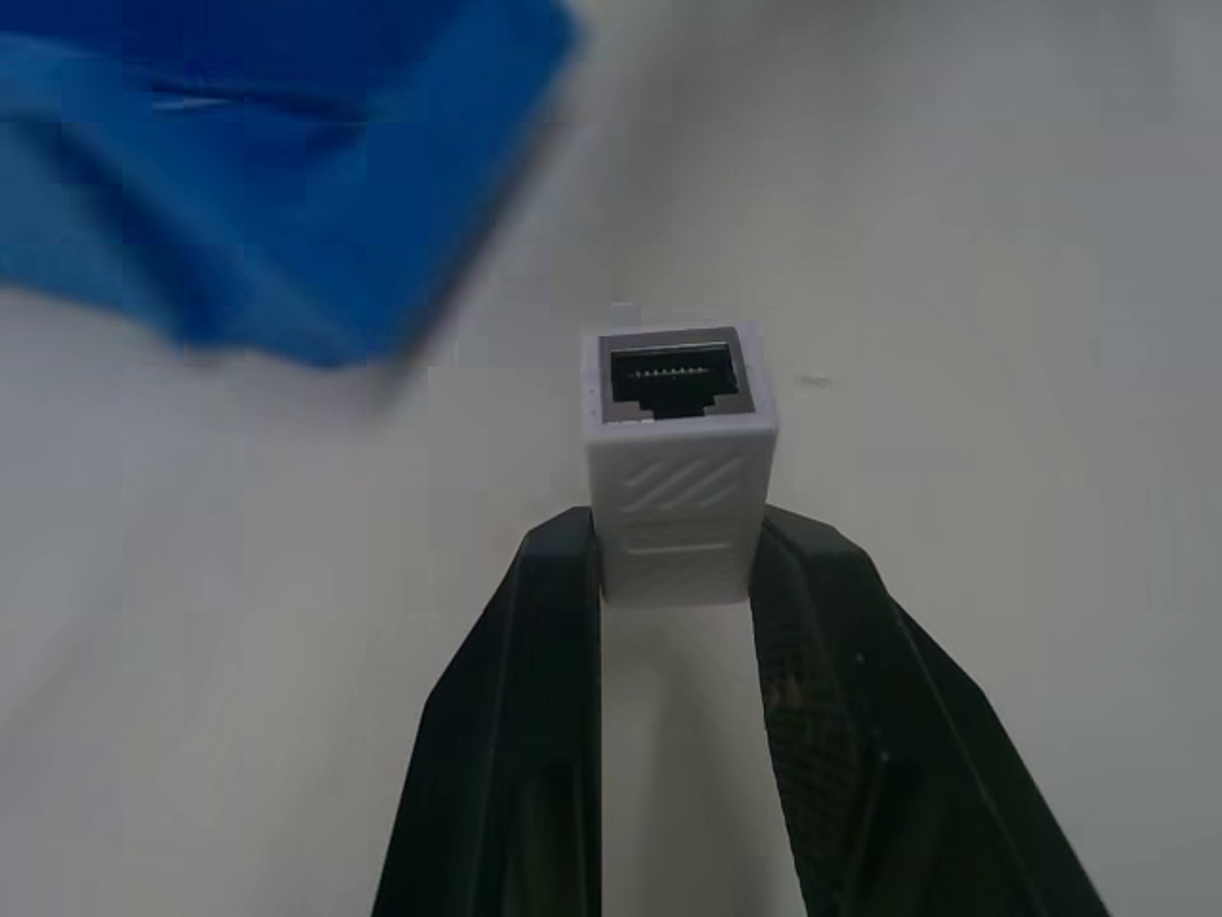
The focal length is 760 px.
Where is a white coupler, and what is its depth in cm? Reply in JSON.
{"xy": [680, 469], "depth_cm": 8.2}
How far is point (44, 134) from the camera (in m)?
0.123
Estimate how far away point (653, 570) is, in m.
0.094
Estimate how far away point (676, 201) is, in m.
0.204
